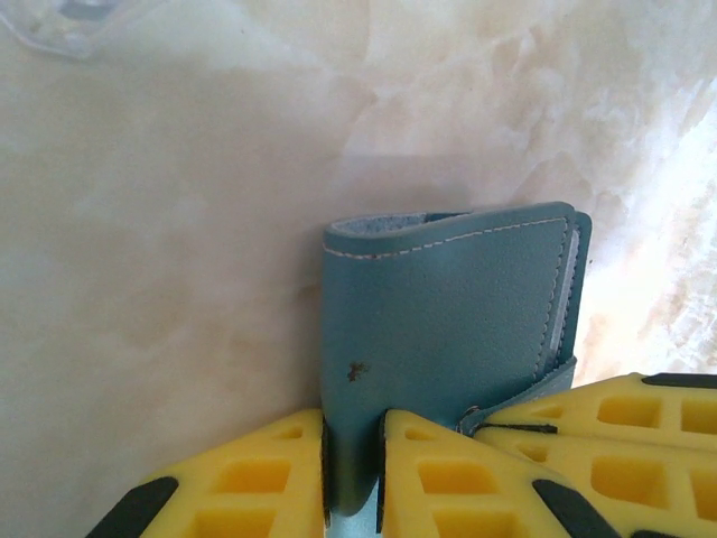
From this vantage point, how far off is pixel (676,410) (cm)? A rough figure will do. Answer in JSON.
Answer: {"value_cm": 8}
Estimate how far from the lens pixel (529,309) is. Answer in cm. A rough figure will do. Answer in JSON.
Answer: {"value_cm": 11}
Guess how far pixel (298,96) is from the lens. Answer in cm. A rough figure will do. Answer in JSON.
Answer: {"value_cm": 7}
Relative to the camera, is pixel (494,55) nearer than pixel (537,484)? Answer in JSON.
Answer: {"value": false}
